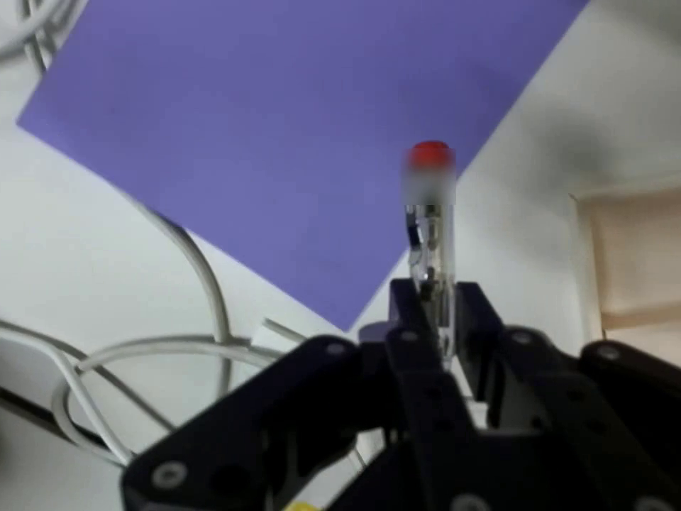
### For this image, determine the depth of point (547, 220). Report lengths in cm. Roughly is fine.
It's 34 cm away.

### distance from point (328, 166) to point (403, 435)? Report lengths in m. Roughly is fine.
They're about 0.27 m apart.

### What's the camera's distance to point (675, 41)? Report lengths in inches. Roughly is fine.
Approximately 12 in.

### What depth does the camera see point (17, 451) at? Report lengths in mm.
463 mm from the camera.

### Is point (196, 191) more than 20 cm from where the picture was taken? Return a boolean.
True

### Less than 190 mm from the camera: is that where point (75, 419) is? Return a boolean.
False

